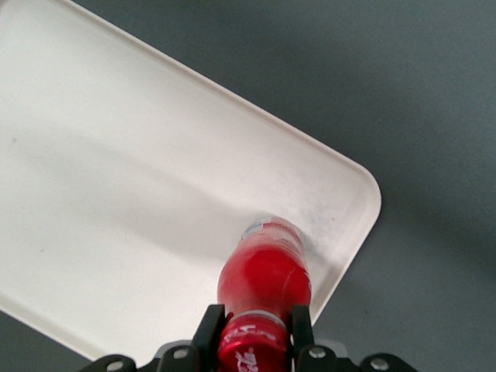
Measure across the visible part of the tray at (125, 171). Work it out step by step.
True span ≈ 27.0 cm
Edge pixels: (48, 335), (196, 74)
Apparent span = √((196 − 48)² + (335 − 74)²) = 300 px
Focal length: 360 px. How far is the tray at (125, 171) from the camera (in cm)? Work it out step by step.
Depth = focal length × true span ÷ apparent span = 360 × 27.0 ÷ 300 = 32.4 cm
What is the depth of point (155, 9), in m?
0.300
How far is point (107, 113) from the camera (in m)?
0.307
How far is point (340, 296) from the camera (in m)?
0.317
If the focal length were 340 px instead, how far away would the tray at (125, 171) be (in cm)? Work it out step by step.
Depth = focal length × true span ÷ apparent span = 340 × 27.0 ÷ 300 = 30.6 cm
